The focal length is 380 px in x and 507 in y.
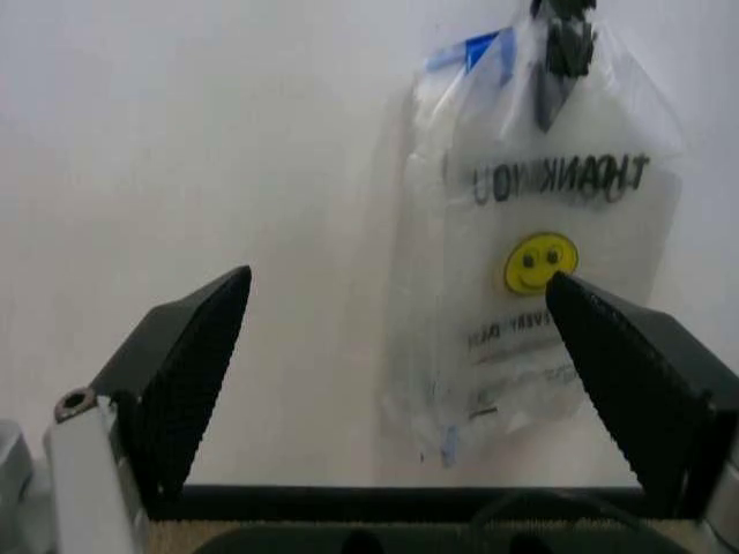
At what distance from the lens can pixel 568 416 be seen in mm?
537

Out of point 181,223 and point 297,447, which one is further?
point 297,447

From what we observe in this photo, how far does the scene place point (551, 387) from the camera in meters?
0.52

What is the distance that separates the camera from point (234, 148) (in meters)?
0.44

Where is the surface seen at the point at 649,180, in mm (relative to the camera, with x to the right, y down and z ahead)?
(339, -90, 448)

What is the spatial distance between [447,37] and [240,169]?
26.4 cm

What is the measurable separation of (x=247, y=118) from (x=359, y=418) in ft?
1.12

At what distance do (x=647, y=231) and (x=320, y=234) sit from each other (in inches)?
16.21

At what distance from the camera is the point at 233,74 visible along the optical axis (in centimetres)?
41.5

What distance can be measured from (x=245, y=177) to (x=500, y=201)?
0.972 ft

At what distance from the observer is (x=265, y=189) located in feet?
1.49

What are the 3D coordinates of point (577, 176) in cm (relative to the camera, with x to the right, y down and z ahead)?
(25.5, -9.5, 45.3)

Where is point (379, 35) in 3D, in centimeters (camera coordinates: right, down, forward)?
(1.4, -20.5, 41.8)

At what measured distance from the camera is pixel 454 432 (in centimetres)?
45.8

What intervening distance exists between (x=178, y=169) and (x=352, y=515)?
1.496 ft

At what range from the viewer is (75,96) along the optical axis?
40.7cm

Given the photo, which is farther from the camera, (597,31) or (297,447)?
(297,447)

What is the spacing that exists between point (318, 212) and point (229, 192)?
0.351 ft

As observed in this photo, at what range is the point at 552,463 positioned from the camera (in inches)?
24.30

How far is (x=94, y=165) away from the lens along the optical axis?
428 millimetres
